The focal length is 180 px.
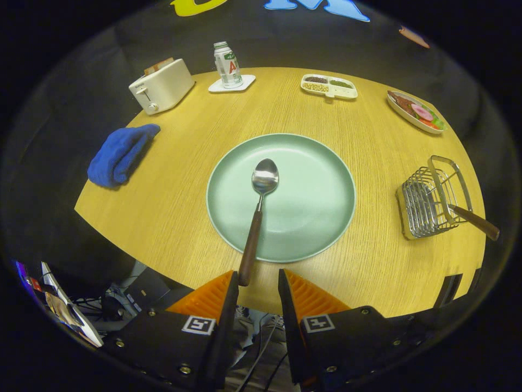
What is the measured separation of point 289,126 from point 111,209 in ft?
1.39

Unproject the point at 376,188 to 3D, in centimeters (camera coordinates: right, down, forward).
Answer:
(17.9, -1.5, 23.4)

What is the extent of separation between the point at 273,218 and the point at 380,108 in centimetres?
42.8

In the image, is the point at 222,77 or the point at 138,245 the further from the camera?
the point at 222,77

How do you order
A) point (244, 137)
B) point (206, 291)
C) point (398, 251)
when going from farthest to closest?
1. point (244, 137)
2. point (398, 251)
3. point (206, 291)

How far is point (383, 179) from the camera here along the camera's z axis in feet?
0.79

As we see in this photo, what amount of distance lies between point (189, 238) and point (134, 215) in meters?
0.14

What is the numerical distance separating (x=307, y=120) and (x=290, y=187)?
0.18m

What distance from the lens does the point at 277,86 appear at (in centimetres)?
41.4

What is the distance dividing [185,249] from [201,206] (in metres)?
0.08

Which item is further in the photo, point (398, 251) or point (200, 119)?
point (200, 119)

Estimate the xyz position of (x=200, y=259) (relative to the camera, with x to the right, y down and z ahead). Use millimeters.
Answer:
(-82, 99, 219)

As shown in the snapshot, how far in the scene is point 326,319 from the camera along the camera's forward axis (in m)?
0.06

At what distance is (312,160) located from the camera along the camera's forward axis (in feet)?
0.87

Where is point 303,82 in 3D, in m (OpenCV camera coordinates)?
(0.123, -0.363, 0.392)

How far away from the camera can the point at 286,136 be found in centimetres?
26.9

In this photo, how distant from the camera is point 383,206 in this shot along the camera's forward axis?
0.721ft

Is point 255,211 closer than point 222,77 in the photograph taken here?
Yes

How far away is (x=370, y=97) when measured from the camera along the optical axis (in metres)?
0.36

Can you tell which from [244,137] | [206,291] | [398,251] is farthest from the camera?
[244,137]

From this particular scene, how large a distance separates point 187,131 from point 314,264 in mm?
388

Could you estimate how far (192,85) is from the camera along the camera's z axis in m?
0.49

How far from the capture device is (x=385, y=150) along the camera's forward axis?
0.871 ft
